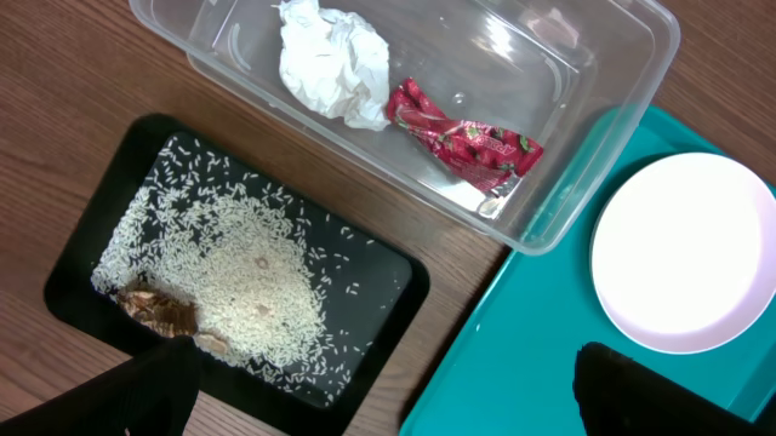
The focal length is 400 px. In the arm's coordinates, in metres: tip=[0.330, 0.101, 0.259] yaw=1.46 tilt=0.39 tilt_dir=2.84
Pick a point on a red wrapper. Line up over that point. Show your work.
Red wrapper: at (486, 153)
Spot straight below the gripper: (365, 234)
Gap right in the image ≈ 0.093 m
Gap up in the image ≈ 0.071 m
Image right, in the arm's axes = (cos(yaw), sin(yaw)) = (cos(1.46), sin(1.46)) = (0.111, 0.994)
Image up, in the arm's axes = (-sin(yaw), cos(yaw)) = (-0.994, 0.111)
Move = gap right * image right + gap up * image up = 0.093 * (0.111, 0.994) + 0.071 * (-0.994, 0.111) = (-0.060, 0.100) m
Target = tip + move = (0.330, 0.101) + (-0.060, 0.100) = (0.270, 0.201) m
Distance to move = sqrt((-0.060)^2 + 0.100^2) = 0.117 m
Already lined up (within 0.02 m)? 0.117 >= 0.02, so no
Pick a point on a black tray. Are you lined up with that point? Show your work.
Black tray: at (376, 315)
Spot straight below the gripper: (365, 234)
Gap right in the image ≈ 0.010 m
Gap up in the image ≈ -0.075 m
Image right, in the arm's axes = (cos(yaw), sin(yaw)) = (cos(1.46), sin(1.46)) = (0.111, 0.994)
Image up, in the arm's axes = (-sin(yaw), cos(yaw)) = (-0.994, 0.111)
Move = gap right * image right + gap up * image up = 0.010 * (0.111, 0.994) + (-0.075) * (-0.994, 0.111) = (0.076, 0.002) m
Target = tip + move = (0.330, 0.101) + (0.076, 0.002) = (0.406, 0.103) m
Distance to move = sqrt(0.076^2 + 0.002^2) = 0.076 m
Lined up (within 0.02 m)? 0.076 >= 0.02, so no
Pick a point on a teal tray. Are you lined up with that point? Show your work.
Teal tray: at (497, 393)
Spot straight below the gripper: (365, 234)
Gap right in the image ≈ 0.128 m
Gap up in the image ≈ -0.154 m
Image right, in the arm's axes = (cos(yaw), sin(yaw)) = (cos(1.46), sin(1.46)) = (0.111, 0.994)
Image up, in the arm's axes = (-sin(yaw), cos(yaw)) = (-0.994, 0.111)
Move = gap right * image right + gap up * image up = 0.128 * (0.111, 0.994) + (-0.154) * (-0.994, 0.111) = (0.167, 0.110) m
Target = tip + move = (0.330, 0.101) + (0.167, 0.110) = (0.497, 0.211) m
Distance to move = sqrt(0.167^2 + 0.110^2) = 0.200 m
Lined up (within 0.02 m)? 0.200 >= 0.02, so no
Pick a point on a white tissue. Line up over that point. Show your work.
White tissue: at (335, 49)
Spot straight below the gripper: (365, 234)
Gap right in the image ≈ -0.026 m
Gap up in the image ≈ 0.149 m
Image right, in the arm's axes = (cos(yaw), sin(yaw)) = (cos(1.46), sin(1.46)) = (0.111, 0.994)
Image up, in the arm's axes = (-sin(yaw), cos(yaw)) = (-0.994, 0.111)
Move = gap right * image right + gap up * image up = -0.026 * (0.111, 0.994) + 0.149 * (-0.994, 0.111) = (-0.151, -0.009) m
Target = tip + move = (0.330, 0.101) + (-0.151, -0.009) = (0.179, 0.092) m
Distance to move = sqrt((-0.151)^2 + (-0.009)^2) = 0.151 m
Already lined up (within 0.02 m)? 0.151 >= 0.02, so no
